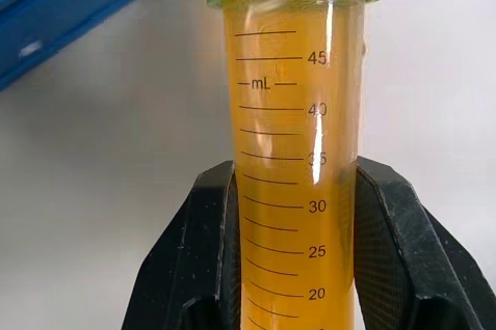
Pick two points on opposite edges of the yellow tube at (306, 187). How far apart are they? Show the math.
Real size: about 2.4 cm
Edge pixels: (238, 187), (354, 187)
Size in the image = 354 - 238 = 116 px
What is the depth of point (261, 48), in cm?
7.7
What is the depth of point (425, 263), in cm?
6.1
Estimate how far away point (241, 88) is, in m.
0.08
